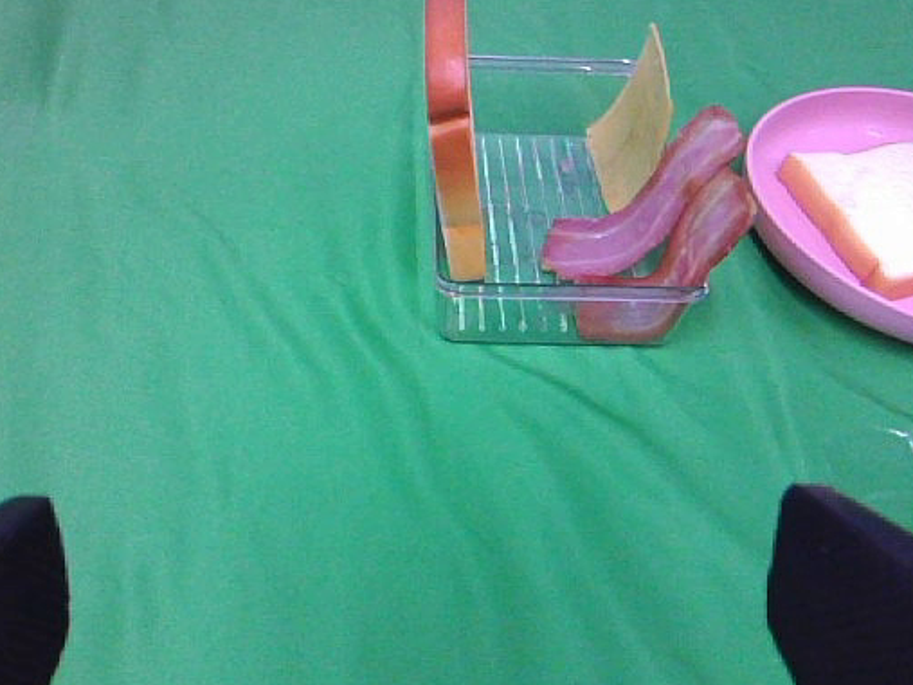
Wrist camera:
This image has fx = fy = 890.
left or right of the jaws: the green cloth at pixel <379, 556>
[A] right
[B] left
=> [B]
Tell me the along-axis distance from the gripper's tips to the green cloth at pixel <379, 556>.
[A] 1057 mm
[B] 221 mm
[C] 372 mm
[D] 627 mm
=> [B]
